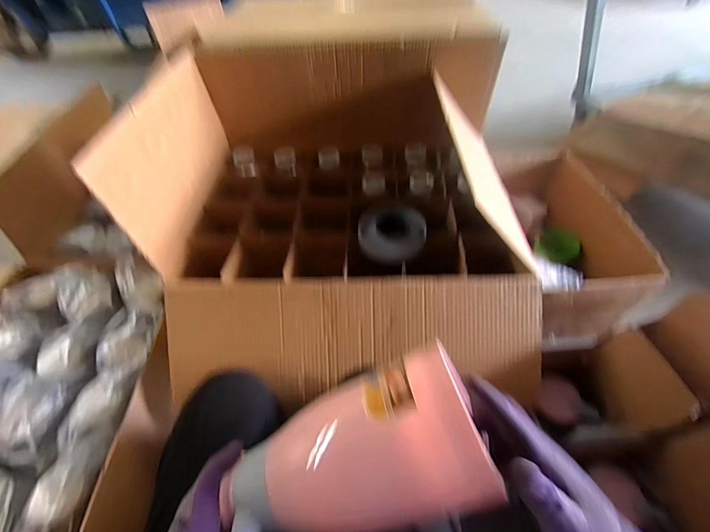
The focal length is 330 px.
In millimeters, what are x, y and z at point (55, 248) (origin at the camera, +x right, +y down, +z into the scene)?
(-881, -50, 965)

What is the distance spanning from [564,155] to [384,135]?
2.747 ft

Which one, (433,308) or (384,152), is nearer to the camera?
(433,308)

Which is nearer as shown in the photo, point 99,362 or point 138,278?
point 99,362

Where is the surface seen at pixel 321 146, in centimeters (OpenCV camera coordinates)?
(-9.1, -32.5, 89.2)

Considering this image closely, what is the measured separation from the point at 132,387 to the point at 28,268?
561 millimetres

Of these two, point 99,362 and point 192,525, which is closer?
point 192,525

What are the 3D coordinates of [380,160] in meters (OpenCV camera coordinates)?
(0.073, -0.296, 0.926)

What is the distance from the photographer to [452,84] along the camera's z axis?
2.802 ft

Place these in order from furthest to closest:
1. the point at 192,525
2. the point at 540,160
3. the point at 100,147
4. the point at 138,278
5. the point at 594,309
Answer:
the point at 540,160
the point at 594,309
the point at 138,278
the point at 100,147
the point at 192,525

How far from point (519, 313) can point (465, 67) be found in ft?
2.048

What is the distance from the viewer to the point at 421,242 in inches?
26.65

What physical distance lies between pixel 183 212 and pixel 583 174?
4.327 ft

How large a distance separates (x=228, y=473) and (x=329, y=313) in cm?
31.0

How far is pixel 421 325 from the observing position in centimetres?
61.5

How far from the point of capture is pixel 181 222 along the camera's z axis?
0.715 meters

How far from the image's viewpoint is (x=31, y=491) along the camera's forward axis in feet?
1.929

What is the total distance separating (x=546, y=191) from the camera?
4.501 feet

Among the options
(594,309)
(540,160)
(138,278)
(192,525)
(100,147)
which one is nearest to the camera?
(192,525)

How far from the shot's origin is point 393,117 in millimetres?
857

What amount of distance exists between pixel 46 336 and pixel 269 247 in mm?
601

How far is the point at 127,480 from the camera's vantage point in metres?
0.598

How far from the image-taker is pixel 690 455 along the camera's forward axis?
0.517 metres
